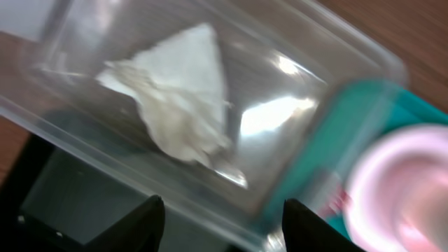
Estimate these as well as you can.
horizontal and vertical gripper correction for the white napkin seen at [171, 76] - left by 2.1 inches, then up by 0.6 inches
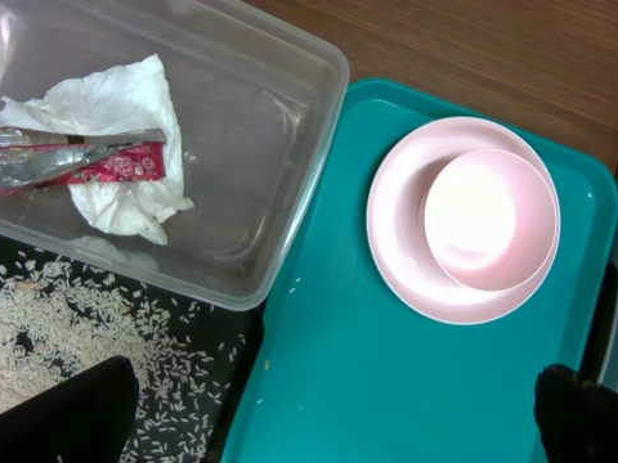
horizontal and vertical gripper correction for the teal tray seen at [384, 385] - right by 1.6 inches, then down by 8.7 inches
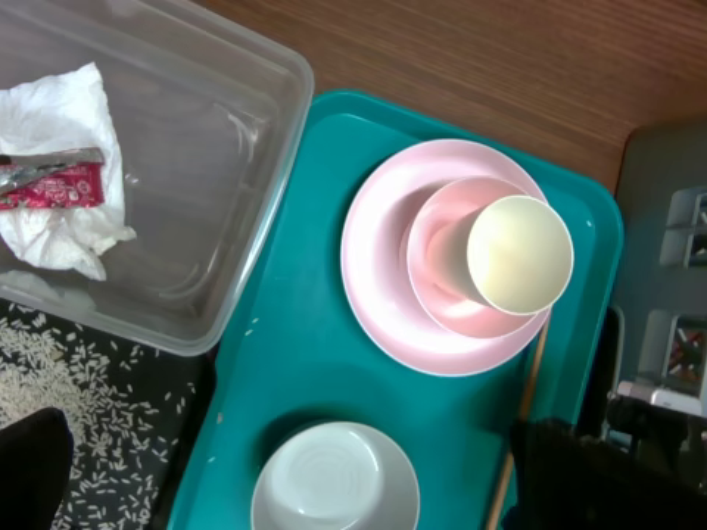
horizontal and vertical gripper correction for the white bowl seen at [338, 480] - right by 1.1 inches, then down by 9.6 inches
